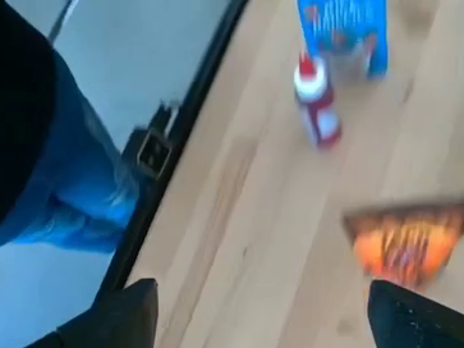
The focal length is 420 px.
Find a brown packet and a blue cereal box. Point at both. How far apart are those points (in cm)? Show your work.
Brown packet: pixel (404, 236), depth: about 29.0 cm
Blue cereal box: pixel (341, 23), depth: about 38.5 cm
Gap across the image: about 19.7 cm
Depth gap = 38.5 - 29.0 = 9.5 cm
Total distance = sqrt(gap across the image^2 + depth gap^2) = sqrt(19.7^2 + 9.5^2) = 21.9 cm
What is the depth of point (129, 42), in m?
1.936
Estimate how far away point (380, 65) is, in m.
0.431
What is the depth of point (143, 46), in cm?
189.1
